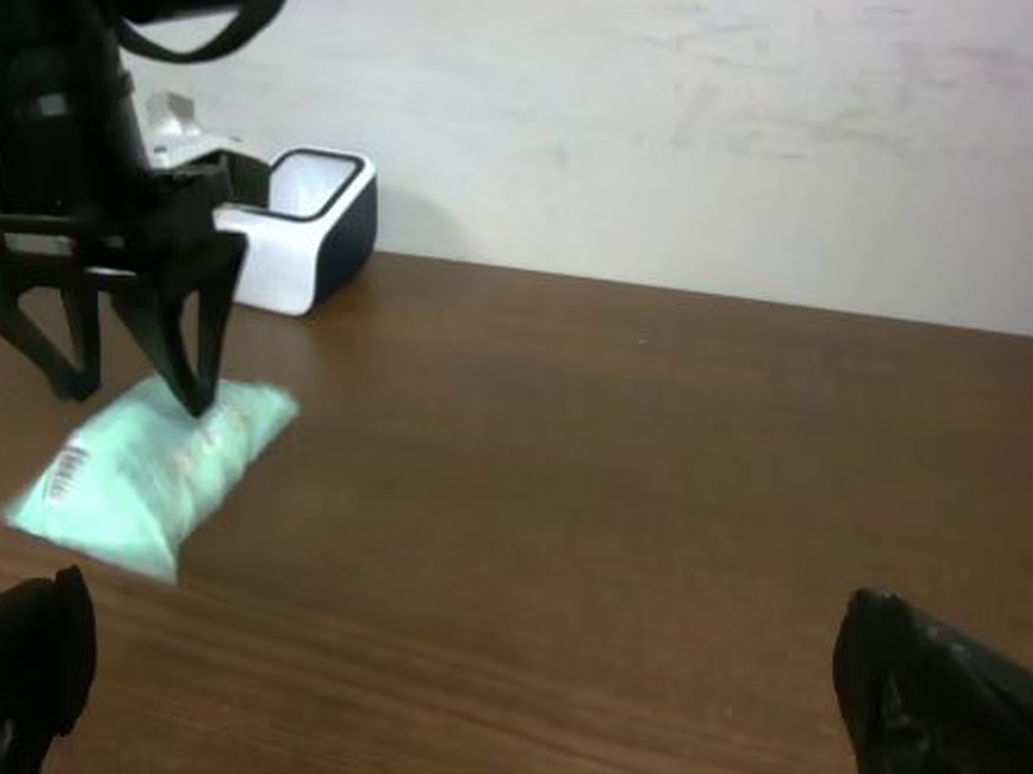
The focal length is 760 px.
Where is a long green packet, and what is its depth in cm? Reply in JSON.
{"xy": [143, 472], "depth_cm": 32.6}
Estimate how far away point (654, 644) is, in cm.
30.5
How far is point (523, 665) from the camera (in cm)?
29.4
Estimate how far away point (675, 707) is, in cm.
28.0
